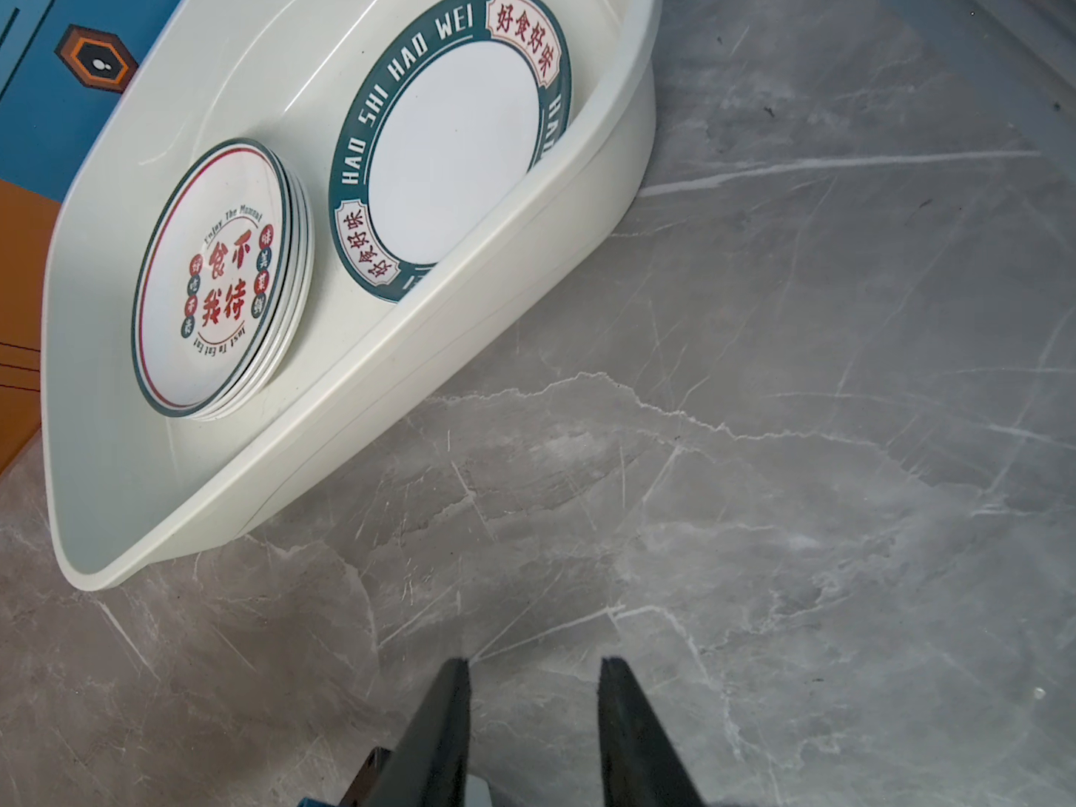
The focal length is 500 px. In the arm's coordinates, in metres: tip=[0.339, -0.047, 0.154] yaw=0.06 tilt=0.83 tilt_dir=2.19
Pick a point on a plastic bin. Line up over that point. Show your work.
Plastic bin: pixel (377, 400)
Where the gripper would land: (690, 585)
Offset right in the image ≈ -0.137 m
Offset up in the image ≈ 0.080 m
Image right, in the arm's axes = (cos(yaw), sin(yaw)) = (cos(0.06), sin(0.06)) = (0.998, 0.060)
Image up, in the arm's axes = (-sin(yaw), cos(yaw)) = (-0.060, 0.998)
Move = offset right · image right + offset up · image up = -0.137 · (0.998, 0.060) + 0.080 · (-0.060, 0.998) = (-0.142, 0.072) m
Target = tip + move = (0.339, -0.047) + (-0.142, 0.072) = (0.197, 0.025) m
Distance to move = √((-0.142)² + 0.072²) = 0.159 m
Lined up already (within 0.02 m)? 0.159 ≥ 0.02, so no
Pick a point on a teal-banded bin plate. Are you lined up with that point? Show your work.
Teal-banded bin plate: pixel (453, 138)
Where the gripper would land: (690, 585)
Offset right in the image ≈ -0.121 m
Offset up in the image ≈ 0.238 m
Image right, in the arm's axes = (cos(yaw), sin(yaw)) = (cos(0.06), sin(0.06)) = (0.998, 0.060)
Image up, in the arm's axes = (-sin(yaw), cos(yaw)) = (-0.060, 0.998)
Move = offset right · image right + offset up · image up = -0.121 · (0.998, 0.060) + 0.238 · (-0.060, 0.998) = (-0.135, 0.230) m
Target = tip + move = (0.339, -0.047) + (-0.135, 0.230) = (0.204, 0.183) m
Distance to move = √((-0.135)² + 0.230²) = 0.267 m
Lined up (within 0.02 m)? 0.267 ≥ 0.02, so no
